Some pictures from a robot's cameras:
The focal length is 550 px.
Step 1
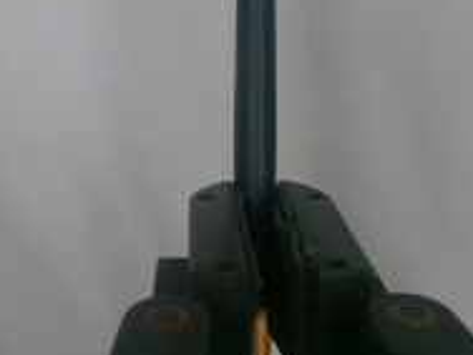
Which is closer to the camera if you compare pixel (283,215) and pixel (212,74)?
Pixel (283,215) is closer.
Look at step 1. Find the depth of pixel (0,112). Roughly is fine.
Maybe 154 mm.
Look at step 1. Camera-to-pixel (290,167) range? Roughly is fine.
Depth: 162 mm.
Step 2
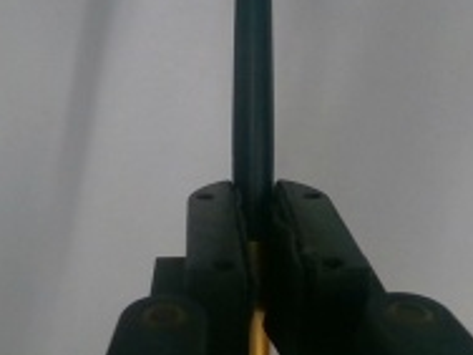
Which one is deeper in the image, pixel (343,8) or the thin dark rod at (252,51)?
Pixel (343,8) sits farther back.
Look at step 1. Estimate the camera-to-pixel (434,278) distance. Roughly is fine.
Roughly 167 mm.
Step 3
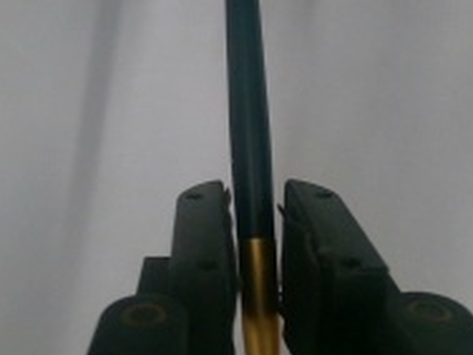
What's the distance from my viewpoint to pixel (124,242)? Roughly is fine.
It's about 202 mm away.
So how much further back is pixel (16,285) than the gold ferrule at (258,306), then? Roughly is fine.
Something like 112 mm.
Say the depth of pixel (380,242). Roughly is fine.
209 mm from the camera.
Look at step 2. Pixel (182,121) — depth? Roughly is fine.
The camera is 194 mm from pixel (182,121).
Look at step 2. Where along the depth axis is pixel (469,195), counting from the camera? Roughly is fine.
About 210 mm.
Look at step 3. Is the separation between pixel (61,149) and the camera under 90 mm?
Nope
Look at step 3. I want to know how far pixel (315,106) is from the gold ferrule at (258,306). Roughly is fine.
Roughly 120 mm.
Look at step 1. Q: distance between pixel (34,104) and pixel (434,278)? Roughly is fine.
That's roughly 129 mm.
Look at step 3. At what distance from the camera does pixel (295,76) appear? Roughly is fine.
Estimated at 196 mm.
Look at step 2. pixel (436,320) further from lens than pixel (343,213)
Nope
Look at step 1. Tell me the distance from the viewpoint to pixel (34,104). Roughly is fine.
Approximately 155 mm.
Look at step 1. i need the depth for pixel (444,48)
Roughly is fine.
About 163 mm.
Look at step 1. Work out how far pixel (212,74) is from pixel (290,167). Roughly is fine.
Roughly 35 mm.
